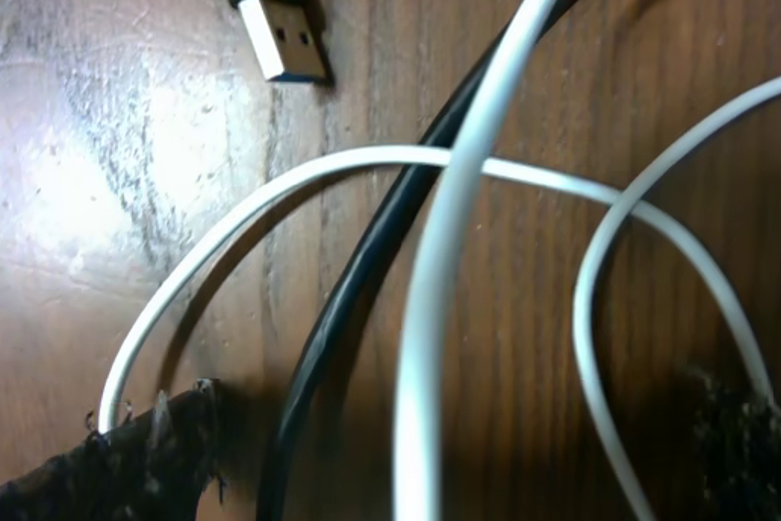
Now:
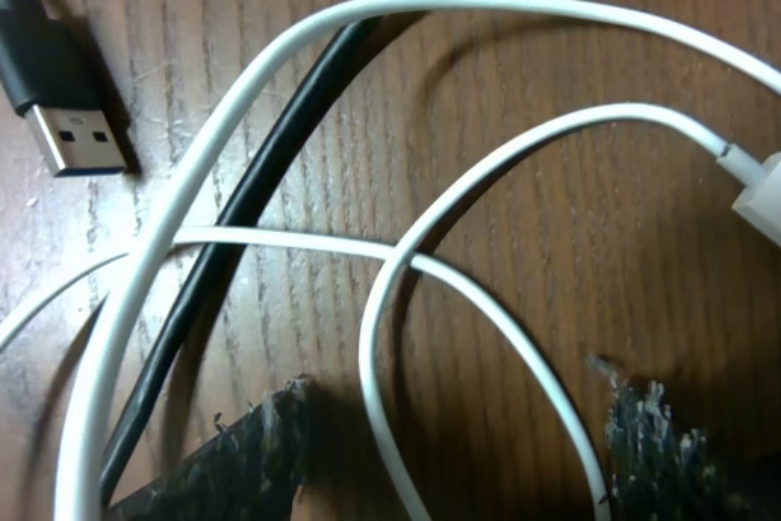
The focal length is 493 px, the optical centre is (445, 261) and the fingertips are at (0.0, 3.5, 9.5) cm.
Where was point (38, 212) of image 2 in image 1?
[214, 119]
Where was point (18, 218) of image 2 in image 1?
[190, 124]
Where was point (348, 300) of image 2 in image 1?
[553, 241]
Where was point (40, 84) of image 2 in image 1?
out of view
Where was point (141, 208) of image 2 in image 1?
[331, 124]
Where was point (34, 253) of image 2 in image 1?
[206, 165]
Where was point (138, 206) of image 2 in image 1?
[327, 122]
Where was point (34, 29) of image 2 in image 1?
out of view
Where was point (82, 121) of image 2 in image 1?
[289, 19]
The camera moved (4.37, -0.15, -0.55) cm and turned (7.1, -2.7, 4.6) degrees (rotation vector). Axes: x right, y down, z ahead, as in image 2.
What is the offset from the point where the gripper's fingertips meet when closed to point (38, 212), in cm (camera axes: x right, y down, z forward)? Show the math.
Match in image 1: (214, 119)
Lens distortion: small
Corrected for the turn = (214, 119) rotated by (-7.1, 2.7, -4.6) degrees = (239, 202)
Shift in x = 239 - 38 = 201 px
Pixels from centre = 239 - 445 = -206 px
Depth = (focal length * move right - pixels from centre * move ahead) / shift = (493 * 4.37 - (-206) * (-0.55)) / 201 = (2154.41 - 113.3) / 201 = 2041.11 / 201 = 10.2 cm
Right of the camera = (x - centre x) * depth / focal length = (38 - 445) * 10.2 / 493 = -8.4 cm
Down from the camera = (y - centre y) * depth / focal length = (212 - 261) * 10.2 / 493 = -1.0 cm
From the fingertips = (right, down, depth) - fingertips = (-8.4, -1.0, 10.2) - (0.0, 3.5, 9.5) = (-8.4, -4.5, 0.7) cm
Between the fingers? no
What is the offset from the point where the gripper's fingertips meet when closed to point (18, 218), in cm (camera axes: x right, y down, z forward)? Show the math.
Match in image 1: (190, 124)
Lens distortion: small
Corrected for the turn = (190, 124) rotated by (-7.1, 2.7, -4.6) degrees = (217, 209)
Shift in x = 217 - 18 = 199 px
Pixels from centre = 217 - 445 = -228 px
Depth = (focal length * move right - pixels from centre * move ahead) / shift = (493 * 4.37 - (-228) * (-0.55)) / 199 = (2154.41 - 125.4) / 199 = 2029.01 / 199 = 10.2 cm
Right of the camera = (x - centre x) * depth / focal length = (18 - 445) * 10.2 / 493 = -8.8 cm
Down from the camera = (y - centre y) * depth / focal length = (218 - 261) * 10.2 / 493 = -0.9 cm
From the fingertips = (right, down, depth) - fingertips = (-8.8, -0.9, 10.2) - (0.0, 3.5, 9.5) = (-8.8, -4.4, 0.7) cm
Between the fingers? no
